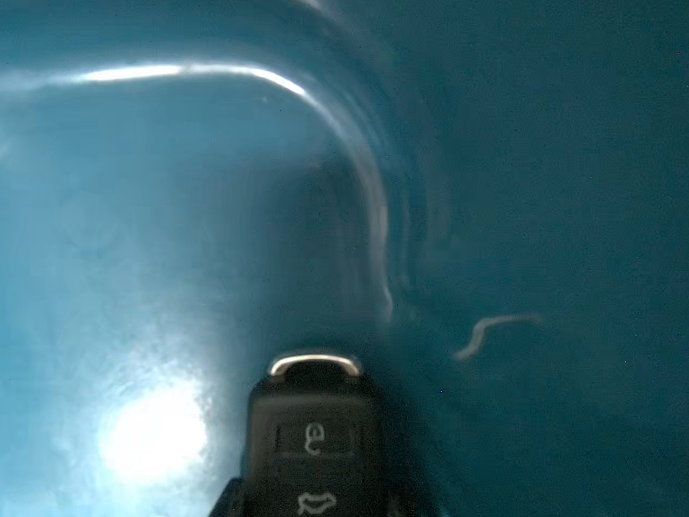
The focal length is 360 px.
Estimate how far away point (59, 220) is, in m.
0.084
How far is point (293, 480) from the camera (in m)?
0.076
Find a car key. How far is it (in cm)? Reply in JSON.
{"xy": [316, 497], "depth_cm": 7.6}
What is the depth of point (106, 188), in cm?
8.2
